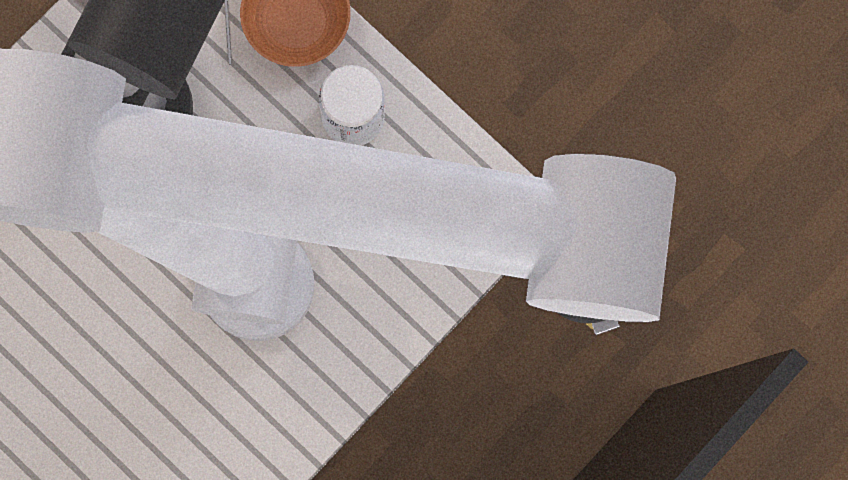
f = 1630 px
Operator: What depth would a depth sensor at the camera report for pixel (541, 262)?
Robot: ~1.15 m
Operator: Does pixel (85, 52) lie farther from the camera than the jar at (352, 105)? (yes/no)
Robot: no
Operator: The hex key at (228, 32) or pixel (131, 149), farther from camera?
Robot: the hex key at (228, 32)
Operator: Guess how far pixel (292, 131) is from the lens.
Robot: ~1.88 m
